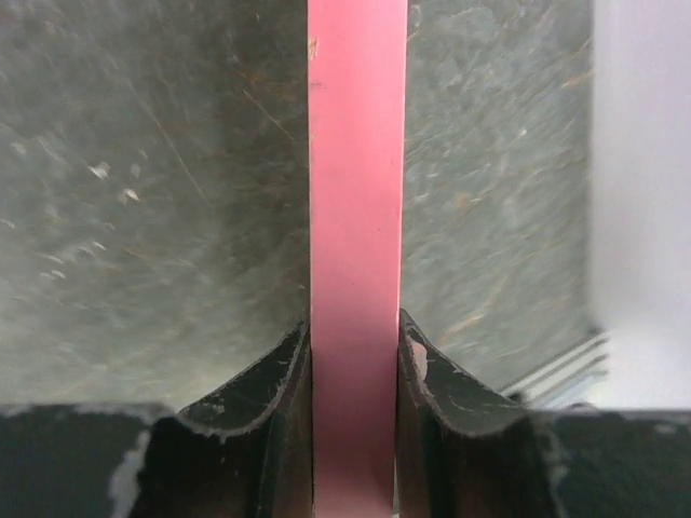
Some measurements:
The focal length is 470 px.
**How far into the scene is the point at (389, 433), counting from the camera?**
4.5 in

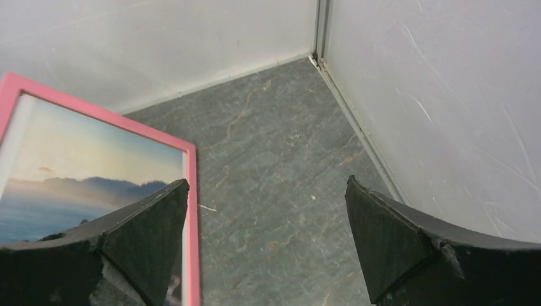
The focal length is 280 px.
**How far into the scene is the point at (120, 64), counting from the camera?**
24.8 in

